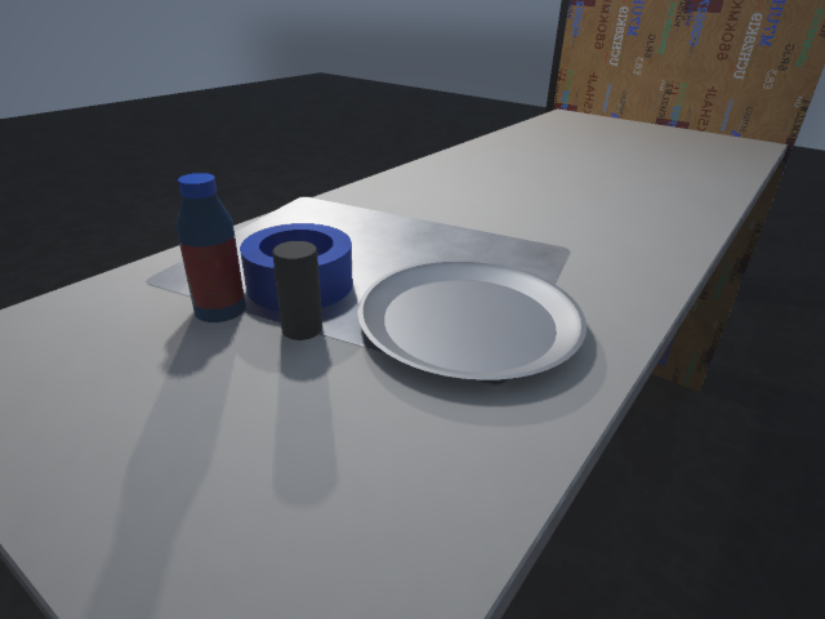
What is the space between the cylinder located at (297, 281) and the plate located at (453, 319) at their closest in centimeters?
3.4
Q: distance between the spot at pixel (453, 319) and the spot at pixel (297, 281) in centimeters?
15.6
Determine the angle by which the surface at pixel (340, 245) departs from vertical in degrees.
90
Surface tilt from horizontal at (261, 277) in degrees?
90
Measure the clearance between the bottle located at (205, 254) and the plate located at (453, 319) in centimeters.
11.5
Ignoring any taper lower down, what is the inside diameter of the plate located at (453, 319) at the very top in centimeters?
20.7
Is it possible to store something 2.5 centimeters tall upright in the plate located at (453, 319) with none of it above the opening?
No.
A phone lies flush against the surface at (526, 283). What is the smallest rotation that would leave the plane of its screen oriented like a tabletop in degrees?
30
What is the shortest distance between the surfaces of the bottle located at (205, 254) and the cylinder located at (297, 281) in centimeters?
5.0
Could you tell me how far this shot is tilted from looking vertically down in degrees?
59
